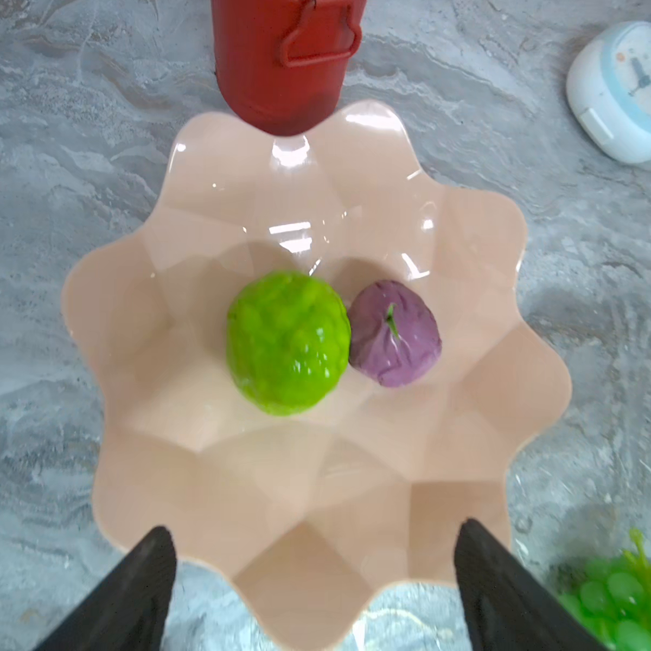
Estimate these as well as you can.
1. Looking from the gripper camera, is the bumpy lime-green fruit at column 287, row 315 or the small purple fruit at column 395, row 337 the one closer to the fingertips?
the bumpy lime-green fruit
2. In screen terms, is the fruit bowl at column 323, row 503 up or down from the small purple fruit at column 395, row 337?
down
